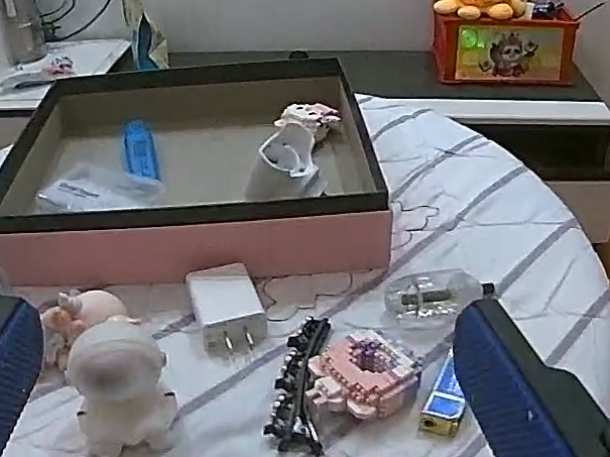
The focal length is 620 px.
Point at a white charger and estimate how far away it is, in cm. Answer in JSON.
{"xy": [227, 309], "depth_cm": 36.0}
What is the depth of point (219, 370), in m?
0.342
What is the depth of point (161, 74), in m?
0.591
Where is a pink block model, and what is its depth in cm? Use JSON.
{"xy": [363, 369], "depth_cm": 31.5}
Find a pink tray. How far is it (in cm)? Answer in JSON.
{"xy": [187, 246], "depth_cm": 39.7}
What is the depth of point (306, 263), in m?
0.403
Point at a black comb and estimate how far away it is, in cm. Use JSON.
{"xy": [294, 387], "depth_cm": 31.5}
